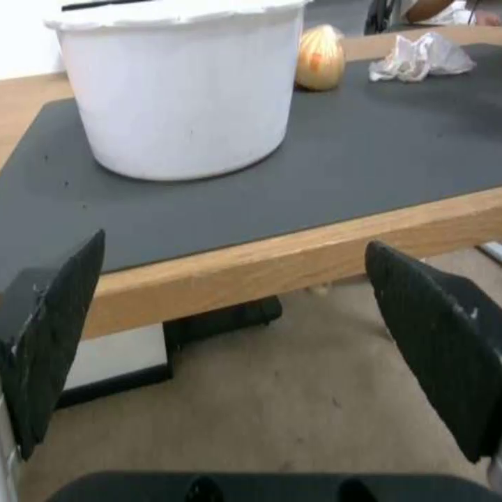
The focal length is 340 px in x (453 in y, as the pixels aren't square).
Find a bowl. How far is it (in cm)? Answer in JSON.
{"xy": [180, 84], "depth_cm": 24.0}
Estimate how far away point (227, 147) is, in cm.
27.5
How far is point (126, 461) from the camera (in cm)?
97.1
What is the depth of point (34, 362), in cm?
8.3
